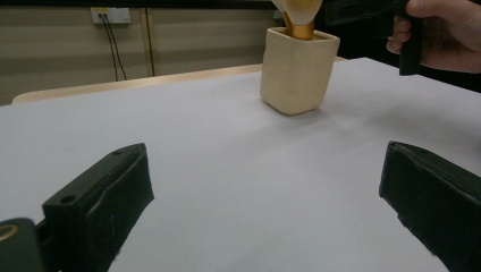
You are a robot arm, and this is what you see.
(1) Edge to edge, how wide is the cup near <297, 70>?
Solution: about 9.9 cm
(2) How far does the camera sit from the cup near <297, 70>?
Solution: about 32.0 cm
